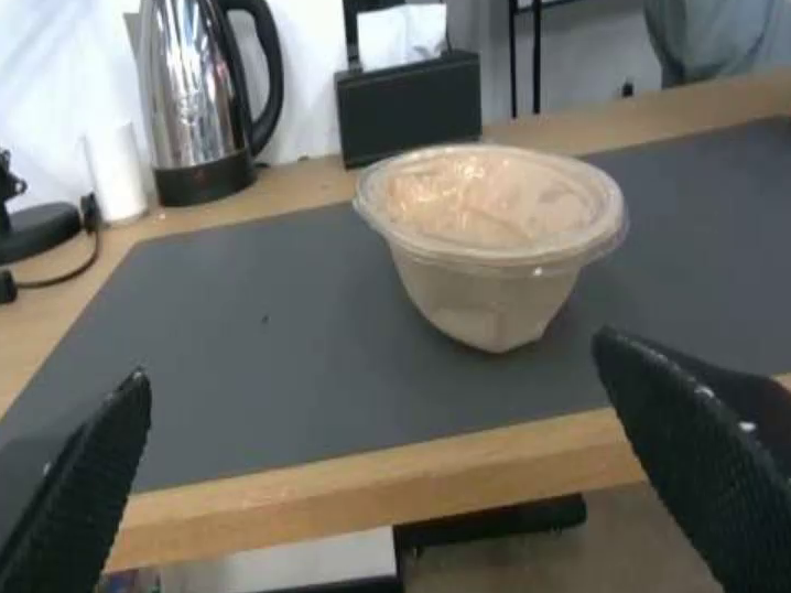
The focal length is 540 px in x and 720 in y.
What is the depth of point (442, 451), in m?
0.260
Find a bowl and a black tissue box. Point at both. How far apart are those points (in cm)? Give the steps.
Bowl: at (517, 262), depth ≈ 26.1 cm
Black tissue box: at (399, 108), depth ≈ 73.5 cm
Gap in the image plane ≈ 19.9 cm
Depth gap = 73.5 - 26.1 = 47.4 cm
Straight-line distance = sqrt(gap in the image plane^2 + depth gap^2) = sqrt(19.9^2 + 47.4^2) = 51.4 cm
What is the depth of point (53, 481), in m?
0.081
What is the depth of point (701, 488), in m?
0.089
